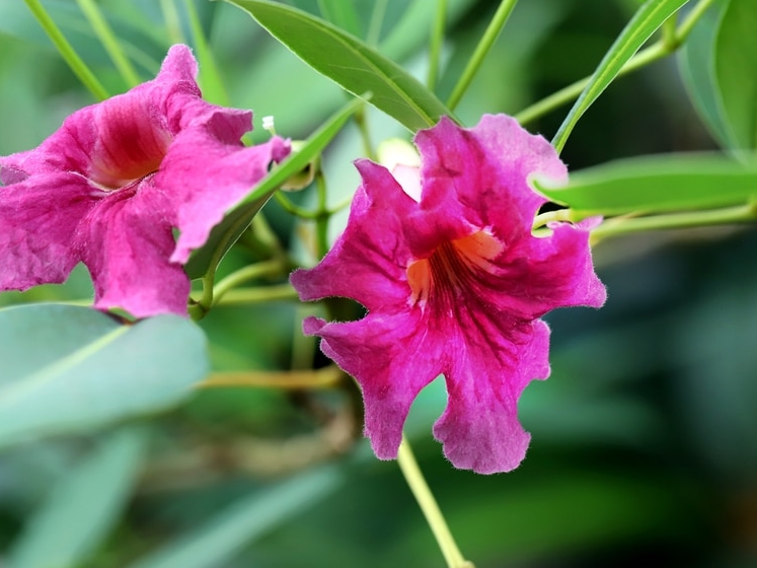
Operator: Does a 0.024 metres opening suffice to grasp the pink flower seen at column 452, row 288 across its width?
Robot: Nope
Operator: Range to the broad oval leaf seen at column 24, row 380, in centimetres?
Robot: 24.6 centimetres
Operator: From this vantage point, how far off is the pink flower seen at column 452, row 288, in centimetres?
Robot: 29.7 centimetres
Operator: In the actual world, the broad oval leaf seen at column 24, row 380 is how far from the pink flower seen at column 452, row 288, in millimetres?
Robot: 94 millimetres
